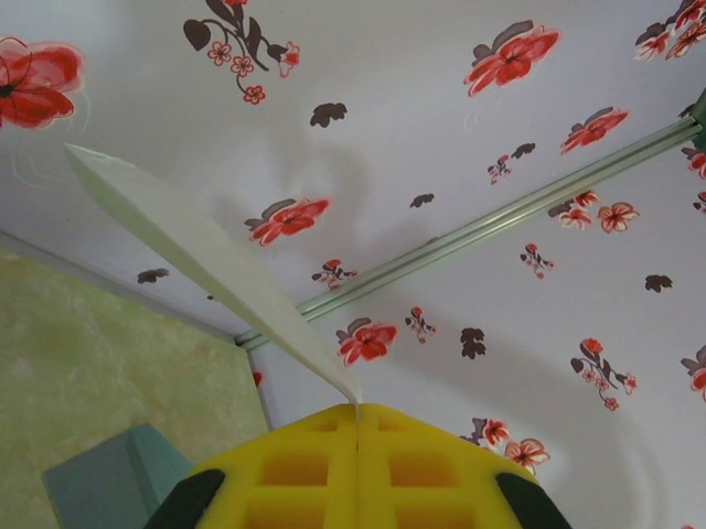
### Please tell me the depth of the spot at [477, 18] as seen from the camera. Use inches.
17.3 inches

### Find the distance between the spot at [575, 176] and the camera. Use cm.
81.7 centimetres

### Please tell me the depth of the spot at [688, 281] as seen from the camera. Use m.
0.731 metres

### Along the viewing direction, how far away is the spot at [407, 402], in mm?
765 millimetres

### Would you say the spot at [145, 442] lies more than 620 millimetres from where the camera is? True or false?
False

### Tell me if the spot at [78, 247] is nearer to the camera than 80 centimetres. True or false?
True

